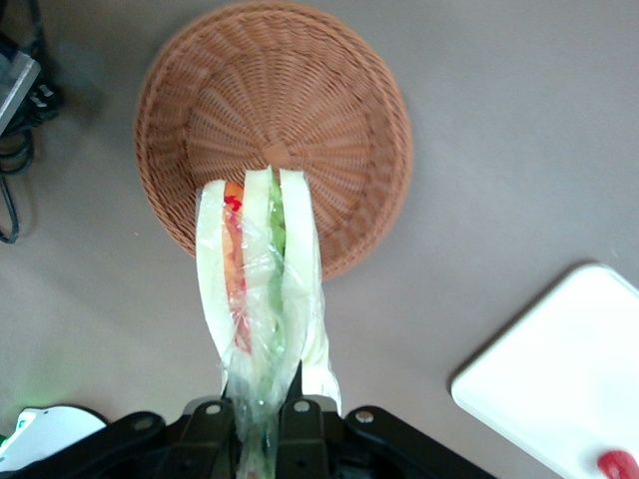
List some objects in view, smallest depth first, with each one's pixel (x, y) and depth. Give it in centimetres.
black electronic device: [29, 98], 41.8 cm
brown wicker basket: [243, 87], 42.3 cm
white cutting board: [561, 383], 53.3 cm

